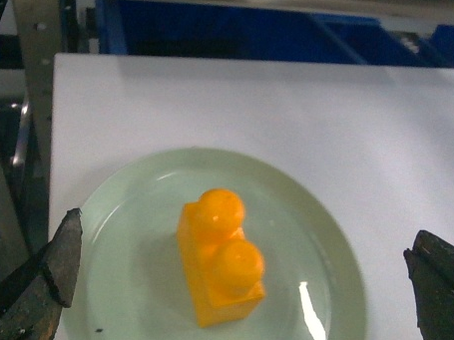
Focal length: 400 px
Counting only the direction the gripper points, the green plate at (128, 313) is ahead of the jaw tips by 7.7 cm.
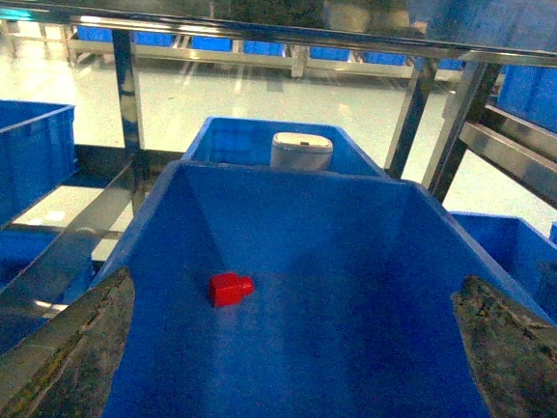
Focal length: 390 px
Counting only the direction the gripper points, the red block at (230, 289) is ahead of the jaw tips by 30.8 cm.
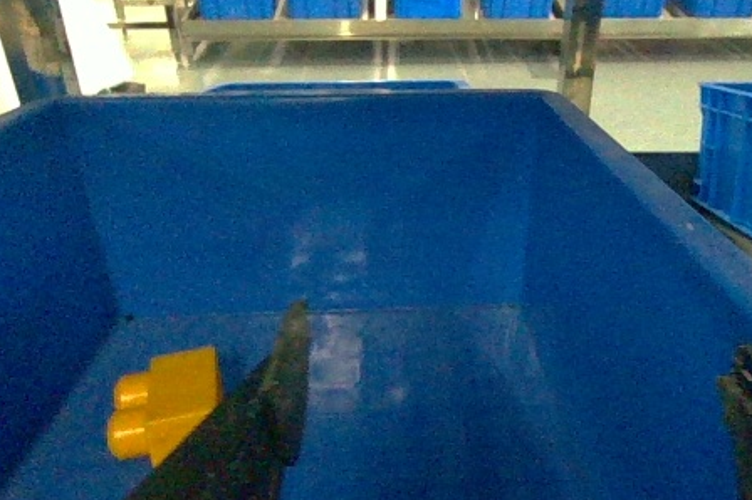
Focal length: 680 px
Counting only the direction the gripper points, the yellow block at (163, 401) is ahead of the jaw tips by 18.9 cm.
